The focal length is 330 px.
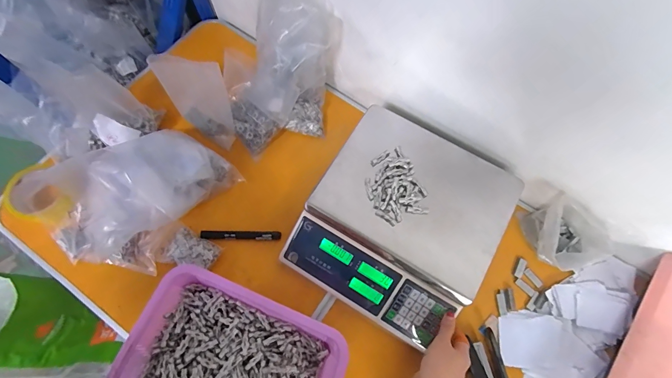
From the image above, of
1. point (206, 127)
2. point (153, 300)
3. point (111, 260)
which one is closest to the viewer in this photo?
point (153, 300)

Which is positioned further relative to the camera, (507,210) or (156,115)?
(156,115)

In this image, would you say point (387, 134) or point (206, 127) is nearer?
point (387, 134)

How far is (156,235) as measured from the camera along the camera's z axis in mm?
579

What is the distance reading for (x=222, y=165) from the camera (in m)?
0.610

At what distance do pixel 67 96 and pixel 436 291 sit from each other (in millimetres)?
685

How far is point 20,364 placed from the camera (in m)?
0.697

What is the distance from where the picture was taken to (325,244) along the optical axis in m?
0.539

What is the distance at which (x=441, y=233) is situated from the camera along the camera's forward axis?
1.675 feet

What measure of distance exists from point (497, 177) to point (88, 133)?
0.717 metres

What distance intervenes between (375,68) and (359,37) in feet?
0.206

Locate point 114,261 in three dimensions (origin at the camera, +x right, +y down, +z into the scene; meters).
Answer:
(-0.386, 0.127, 0.577)

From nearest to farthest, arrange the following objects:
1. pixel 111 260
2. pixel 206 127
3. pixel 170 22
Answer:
pixel 111 260, pixel 206 127, pixel 170 22

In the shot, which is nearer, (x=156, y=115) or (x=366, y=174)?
(x=366, y=174)

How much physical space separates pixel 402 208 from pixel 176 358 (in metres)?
0.403

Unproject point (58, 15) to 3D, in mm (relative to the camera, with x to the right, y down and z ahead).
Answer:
(-626, -393, 746)

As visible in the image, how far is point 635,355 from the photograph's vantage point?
1.507ft

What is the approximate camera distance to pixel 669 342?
457 mm

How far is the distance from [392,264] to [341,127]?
1.022ft

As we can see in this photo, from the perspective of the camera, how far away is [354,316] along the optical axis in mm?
562

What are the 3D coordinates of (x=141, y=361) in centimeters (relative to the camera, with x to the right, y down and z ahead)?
(-29.1, 25.8, 49.5)

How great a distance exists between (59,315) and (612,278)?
3.644 ft

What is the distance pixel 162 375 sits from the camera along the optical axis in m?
0.474
